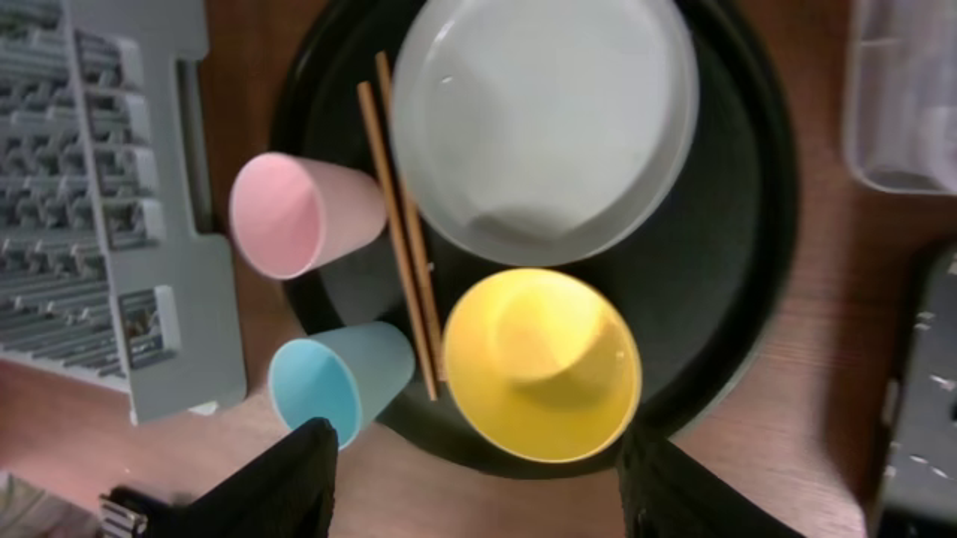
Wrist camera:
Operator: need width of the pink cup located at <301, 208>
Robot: 3.8 inches
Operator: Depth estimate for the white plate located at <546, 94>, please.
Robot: 11.8 inches
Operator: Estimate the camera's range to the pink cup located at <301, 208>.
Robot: 13.2 inches
